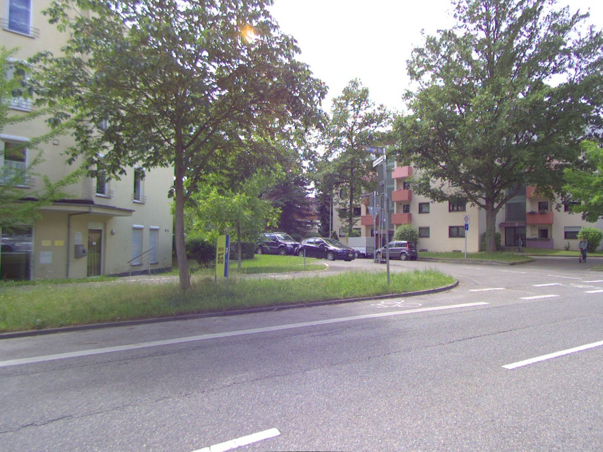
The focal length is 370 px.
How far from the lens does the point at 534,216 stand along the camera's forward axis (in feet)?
127

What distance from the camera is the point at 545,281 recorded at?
1319cm

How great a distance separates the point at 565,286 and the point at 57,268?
18.8 m

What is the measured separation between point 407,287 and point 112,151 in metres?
8.24

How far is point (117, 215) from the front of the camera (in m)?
18.8

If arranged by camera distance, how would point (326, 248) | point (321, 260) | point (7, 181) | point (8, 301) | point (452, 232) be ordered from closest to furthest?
point (8, 301), point (7, 181), point (321, 260), point (326, 248), point (452, 232)

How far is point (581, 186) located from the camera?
68.0ft

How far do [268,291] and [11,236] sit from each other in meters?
11.9

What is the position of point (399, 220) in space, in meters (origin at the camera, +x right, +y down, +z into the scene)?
(11.76, -0.65, 44.20)

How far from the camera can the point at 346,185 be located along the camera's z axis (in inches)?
1622

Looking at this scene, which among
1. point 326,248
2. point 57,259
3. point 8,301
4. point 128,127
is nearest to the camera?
point 8,301

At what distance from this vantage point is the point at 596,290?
10.8 meters

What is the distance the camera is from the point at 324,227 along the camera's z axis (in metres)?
59.8

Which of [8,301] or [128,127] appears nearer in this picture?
[8,301]

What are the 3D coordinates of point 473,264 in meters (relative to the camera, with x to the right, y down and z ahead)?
(9.42, 2.04, 20.15)

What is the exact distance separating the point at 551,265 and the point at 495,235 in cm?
1760

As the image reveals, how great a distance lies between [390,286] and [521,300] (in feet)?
10.6

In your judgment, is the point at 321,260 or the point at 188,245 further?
the point at 188,245

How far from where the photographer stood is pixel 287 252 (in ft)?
80.4

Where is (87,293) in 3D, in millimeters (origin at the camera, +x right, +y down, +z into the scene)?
(-4597, 1403, 8067)

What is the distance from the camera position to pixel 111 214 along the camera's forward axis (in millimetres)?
18373

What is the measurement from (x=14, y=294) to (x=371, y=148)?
928cm

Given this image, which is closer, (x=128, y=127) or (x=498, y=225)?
(x=128, y=127)
